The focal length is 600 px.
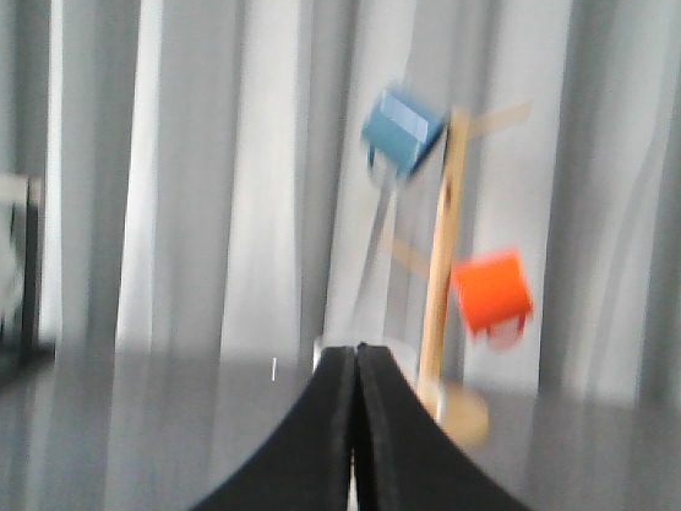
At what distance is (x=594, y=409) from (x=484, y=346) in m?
0.145

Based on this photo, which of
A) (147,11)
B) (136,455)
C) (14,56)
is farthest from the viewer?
(14,56)

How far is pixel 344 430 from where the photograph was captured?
0.274 feet

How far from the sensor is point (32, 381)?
0.630 meters

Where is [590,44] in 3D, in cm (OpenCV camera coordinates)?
(30.4, -25.6, 72.7)

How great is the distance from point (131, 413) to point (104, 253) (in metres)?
0.321

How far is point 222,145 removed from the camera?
2.583 ft

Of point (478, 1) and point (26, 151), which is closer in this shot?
point (478, 1)

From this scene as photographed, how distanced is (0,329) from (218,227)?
27.2 centimetres

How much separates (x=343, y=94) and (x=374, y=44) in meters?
0.074

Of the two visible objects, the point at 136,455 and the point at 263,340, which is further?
the point at 263,340

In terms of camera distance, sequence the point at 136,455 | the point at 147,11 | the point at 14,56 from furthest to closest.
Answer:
the point at 14,56
the point at 147,11
the point at 136,455

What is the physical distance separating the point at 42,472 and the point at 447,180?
17.12 inches

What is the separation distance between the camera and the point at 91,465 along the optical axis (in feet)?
1.575

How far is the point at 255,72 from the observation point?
748 millimetres

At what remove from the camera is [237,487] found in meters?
0.069

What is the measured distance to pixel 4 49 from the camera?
77.9 centimetres

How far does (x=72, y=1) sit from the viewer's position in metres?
0.753

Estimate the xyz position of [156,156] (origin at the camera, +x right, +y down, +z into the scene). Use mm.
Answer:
(-229, -124, 756)

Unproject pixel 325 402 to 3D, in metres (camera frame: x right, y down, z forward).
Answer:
(-0.002, 0.022, 0.090)

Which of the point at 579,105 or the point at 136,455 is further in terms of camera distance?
the point at 579,105

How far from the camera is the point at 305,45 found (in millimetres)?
728

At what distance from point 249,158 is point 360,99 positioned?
159mm
